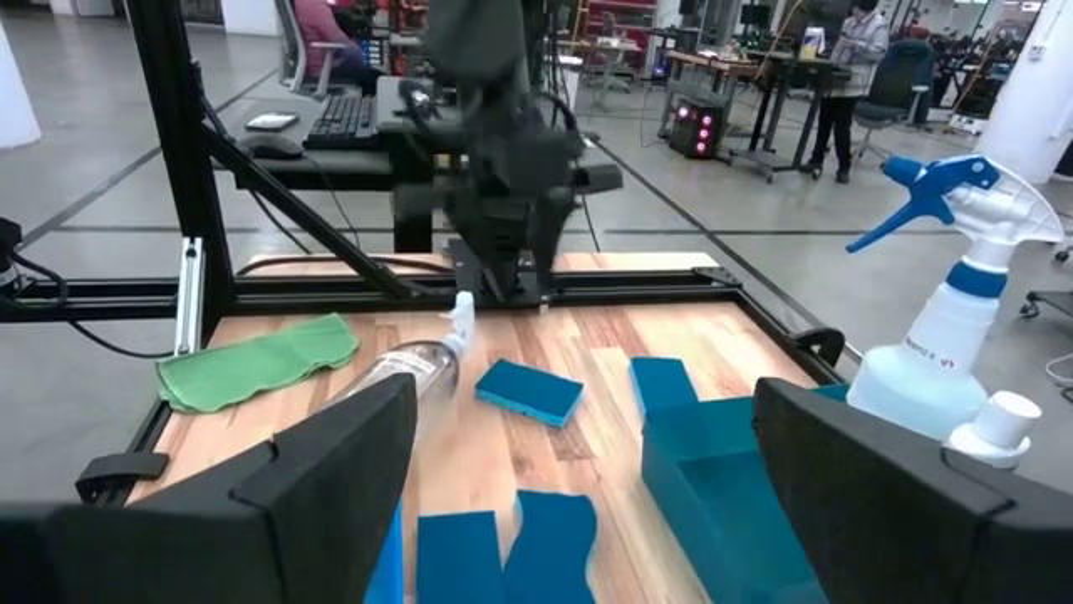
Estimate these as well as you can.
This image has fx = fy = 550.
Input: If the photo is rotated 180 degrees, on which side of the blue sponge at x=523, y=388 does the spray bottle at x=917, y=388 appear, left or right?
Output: left
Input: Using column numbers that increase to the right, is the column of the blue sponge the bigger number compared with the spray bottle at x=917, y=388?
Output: no
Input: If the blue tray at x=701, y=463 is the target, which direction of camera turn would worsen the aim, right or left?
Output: left
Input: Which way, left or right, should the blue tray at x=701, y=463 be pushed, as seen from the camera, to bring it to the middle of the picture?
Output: left
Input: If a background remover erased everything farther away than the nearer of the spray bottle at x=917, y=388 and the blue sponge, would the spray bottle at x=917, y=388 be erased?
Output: no
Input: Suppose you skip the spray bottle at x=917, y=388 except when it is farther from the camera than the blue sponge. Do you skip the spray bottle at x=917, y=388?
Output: yes
